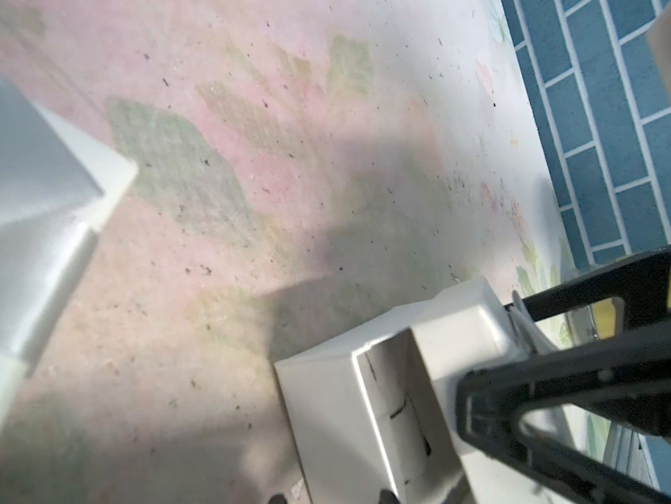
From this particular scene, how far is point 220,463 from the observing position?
0.296 feet

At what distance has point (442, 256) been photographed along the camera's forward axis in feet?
0.682

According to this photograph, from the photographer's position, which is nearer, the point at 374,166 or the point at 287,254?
the point at 287,254

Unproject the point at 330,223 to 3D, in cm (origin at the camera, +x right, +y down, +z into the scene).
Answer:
(-0.2, -1.0, 14.7)

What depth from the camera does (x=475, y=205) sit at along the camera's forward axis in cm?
26.4

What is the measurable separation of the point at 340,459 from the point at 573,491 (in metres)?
0.057

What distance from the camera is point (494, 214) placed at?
0.943ft

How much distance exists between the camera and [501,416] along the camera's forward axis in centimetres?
9.3

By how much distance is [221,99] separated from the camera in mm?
124

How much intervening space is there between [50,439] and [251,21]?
139mm

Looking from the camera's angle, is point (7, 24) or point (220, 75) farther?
point (220, 75)

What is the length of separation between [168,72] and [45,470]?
3.93 inches

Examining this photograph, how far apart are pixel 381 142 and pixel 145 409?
154 mm

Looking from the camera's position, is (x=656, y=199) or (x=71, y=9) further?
(x=656, y=199)

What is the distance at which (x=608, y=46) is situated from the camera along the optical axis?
466mm

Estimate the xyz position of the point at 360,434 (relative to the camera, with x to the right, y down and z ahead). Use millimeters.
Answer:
(7, 47, 96)

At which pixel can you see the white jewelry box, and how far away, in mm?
[318, 449], 103 mm

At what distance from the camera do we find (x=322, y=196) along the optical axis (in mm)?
147
